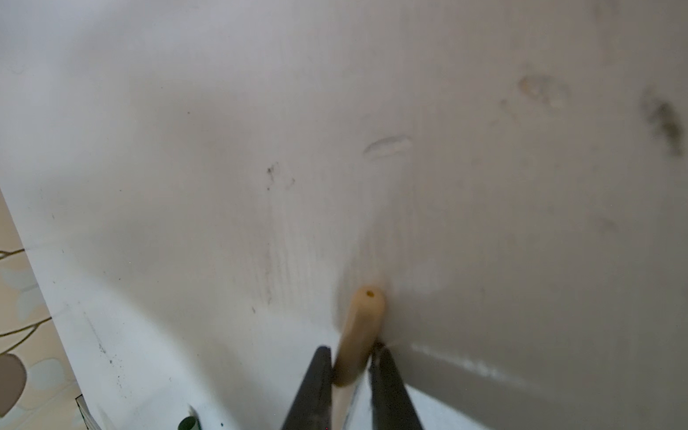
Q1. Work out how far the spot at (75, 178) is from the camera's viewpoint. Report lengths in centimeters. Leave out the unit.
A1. 23.9

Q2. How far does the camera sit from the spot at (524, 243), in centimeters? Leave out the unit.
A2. 6.3

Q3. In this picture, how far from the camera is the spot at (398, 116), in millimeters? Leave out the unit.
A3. 69

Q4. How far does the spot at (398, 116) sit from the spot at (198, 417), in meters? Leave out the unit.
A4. 0.261

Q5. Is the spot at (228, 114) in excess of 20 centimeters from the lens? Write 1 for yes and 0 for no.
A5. 0

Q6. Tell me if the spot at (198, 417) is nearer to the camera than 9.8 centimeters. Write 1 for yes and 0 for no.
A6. 0

